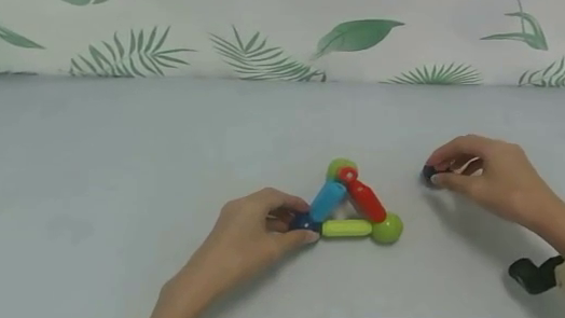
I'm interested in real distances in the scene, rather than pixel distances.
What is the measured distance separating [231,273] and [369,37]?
0.334 m

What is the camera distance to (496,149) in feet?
1.586

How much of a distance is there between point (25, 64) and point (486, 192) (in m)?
0.549

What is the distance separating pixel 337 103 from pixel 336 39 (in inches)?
4.17

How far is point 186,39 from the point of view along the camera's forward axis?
65.2 cm

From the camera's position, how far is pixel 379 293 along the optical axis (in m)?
0.520

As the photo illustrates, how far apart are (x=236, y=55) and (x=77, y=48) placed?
0.180 m

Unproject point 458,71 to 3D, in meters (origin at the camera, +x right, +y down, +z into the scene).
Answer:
(0.225, -0.125, 0.640)

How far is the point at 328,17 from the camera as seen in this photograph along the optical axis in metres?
0.560

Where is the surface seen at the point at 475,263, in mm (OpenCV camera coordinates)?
(203, 122, 535)

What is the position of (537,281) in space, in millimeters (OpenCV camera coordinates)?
(239, 128, 470)

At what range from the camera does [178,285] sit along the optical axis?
0.450 m

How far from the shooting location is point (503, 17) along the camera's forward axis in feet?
1.747

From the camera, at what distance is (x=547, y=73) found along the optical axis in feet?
2.101

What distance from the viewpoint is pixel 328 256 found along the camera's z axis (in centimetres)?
54.7

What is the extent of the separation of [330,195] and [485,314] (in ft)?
0.664

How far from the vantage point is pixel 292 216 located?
0.559m
